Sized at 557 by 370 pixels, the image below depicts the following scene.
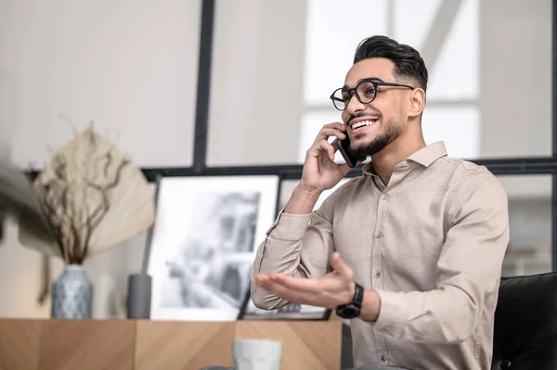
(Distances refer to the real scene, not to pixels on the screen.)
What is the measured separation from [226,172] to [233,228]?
0.29 meters

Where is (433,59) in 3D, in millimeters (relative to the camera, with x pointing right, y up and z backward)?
(682, 550, -3492)

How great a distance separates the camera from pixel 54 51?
3982 millimetres

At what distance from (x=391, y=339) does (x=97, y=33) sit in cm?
250

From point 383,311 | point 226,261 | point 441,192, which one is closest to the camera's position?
point 383,311

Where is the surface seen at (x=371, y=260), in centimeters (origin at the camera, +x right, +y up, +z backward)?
(25, -20, -215)

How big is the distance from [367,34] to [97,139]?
135cm

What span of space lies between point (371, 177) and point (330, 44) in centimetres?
147

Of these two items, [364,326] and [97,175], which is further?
[97,175]

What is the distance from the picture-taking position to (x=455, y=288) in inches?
70.0

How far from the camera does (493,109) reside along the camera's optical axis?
3.39 metres

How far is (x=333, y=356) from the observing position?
9.70 ft

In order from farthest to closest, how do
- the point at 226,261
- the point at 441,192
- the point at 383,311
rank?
the point at 226,261
the point at 441,192
the point at 383,311

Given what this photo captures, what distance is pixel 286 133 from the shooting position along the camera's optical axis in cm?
363

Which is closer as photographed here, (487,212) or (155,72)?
(487,212)

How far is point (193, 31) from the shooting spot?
12.6ft

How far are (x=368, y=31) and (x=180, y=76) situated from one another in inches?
36.0

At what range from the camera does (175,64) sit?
3826 mm

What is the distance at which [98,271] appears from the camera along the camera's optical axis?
371 cm

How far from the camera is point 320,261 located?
228 centimetres

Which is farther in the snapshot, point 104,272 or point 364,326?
point 104,272

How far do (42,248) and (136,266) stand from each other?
1.52 feet

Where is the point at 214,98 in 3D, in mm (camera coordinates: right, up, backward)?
(-300, 407, -3756)
